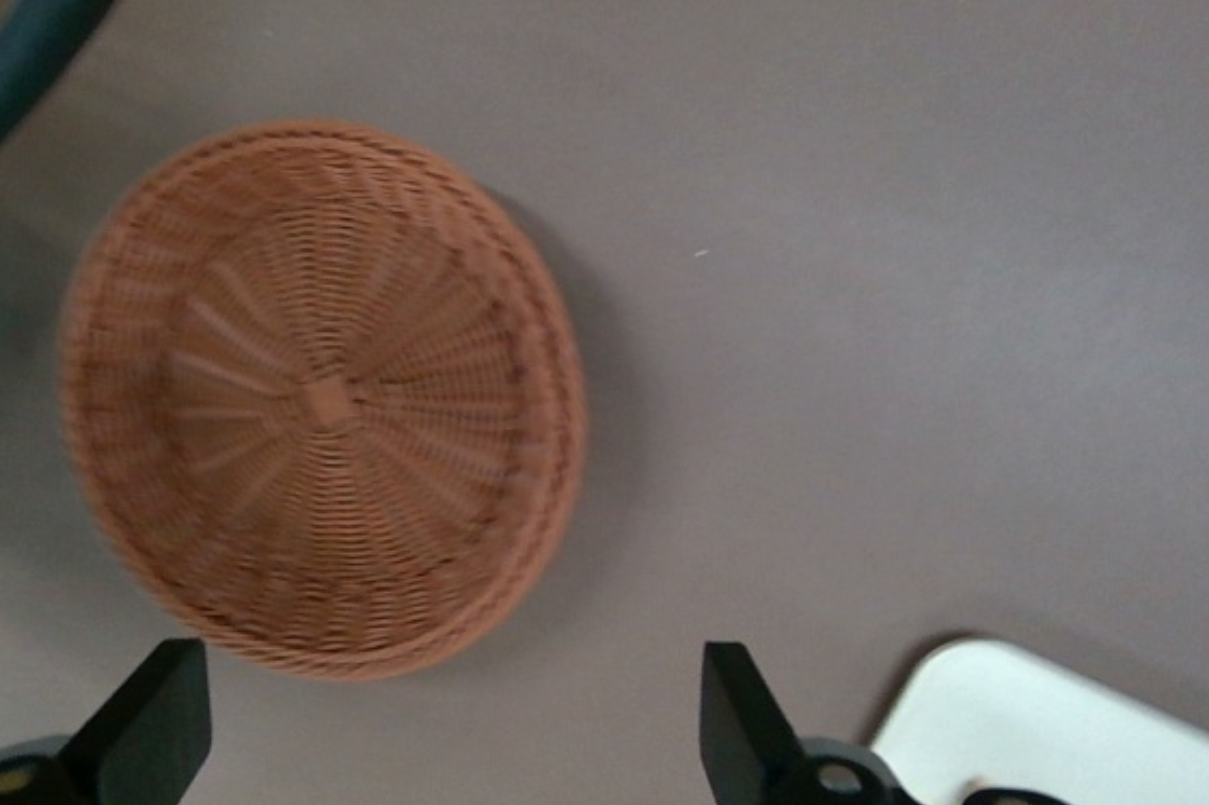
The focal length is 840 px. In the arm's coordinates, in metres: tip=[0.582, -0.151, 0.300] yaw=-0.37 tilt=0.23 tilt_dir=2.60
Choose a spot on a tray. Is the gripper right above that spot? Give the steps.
Tray: pixel (1061, 732)
Where the gripper would land: (621, 413)
Offset right in the image ≈ 0.225 m
Offset up in the image ≈ -0.159 m
Image right, in the arm's axes = (cos(yaw), sin(yaw)) = (cos(-0.37), sin(-0.37)) = (0.932, -0.362)
Image up, in the arm's axes = (-sin(yaw), cos(yaw)) = (0.362, 0.932)
Move = offset right × image right + offset up × image up = 0.225 × (0.932, -0.362) + (-0.159) × (0.362, 0.932) = (0.152, -0.230) m
New position = tip + move = (0.582, -0.151) + (0.152, -0.230) = (0.734, -0.381) m
Distance to move = √(0.152² + (-0.230)²) = 0.276 m
Lined up (within 0.02 m)? 0.276 ≥ 0.02, so no
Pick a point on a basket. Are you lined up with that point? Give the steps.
Basket: pixel (324, 398)
Where the gripper would land: (621, 413)
Offset right in the image ≈ -0.166 m
Offset up in the image ≈ 0.007 m
Image right, in the arm's axes = (cos(yaw), sin(yaw)) = (cos(-0.37), sin(-0.37)) = (0.932, -0.362)
Image up, in the arm's axes = (-sin(yaw), cos(yaw)) = (0.362, 0.932)
Move = offset right × image right + offset up × image up = -0.166 × (0.932, -0.362) + 0.007 × (0.362, 0.932) = (-0.152, 0.067) m
New position = tip + move = (0.582, -0.151) + (-0.152, 0.067) = (0.430, -0.084) m
Distance to move = √((-0.152)² + 0.067²) = 0.166 m
Lined up (within 0.02 m)? 0.166 ≥ 0.02, so no
